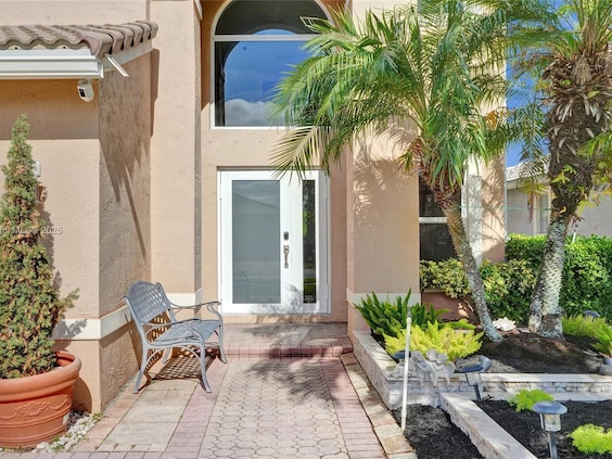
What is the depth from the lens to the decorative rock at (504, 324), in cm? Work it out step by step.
Edge pixels: (493, 324), (515, 324)
Physical span parallel to the image plane ≈ 36.1 cm
Span in pixels = 515 - 493 = 22 px
Focal length ≈ 430 px
Distance = focal length · physical span / span in pixels = 430 · 36.1 / 22 = 705.6 cm
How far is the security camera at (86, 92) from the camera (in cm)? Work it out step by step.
Edge pixels: (85, 79), (85, 102)
Physical span parallel to the image plane ≈ 24.3 cm
Span in pixels = 102 - 79 = 23 px
Distance = focal length · physical span / span in pixels = 430 · 24.3 / 23 = 454.3 cm
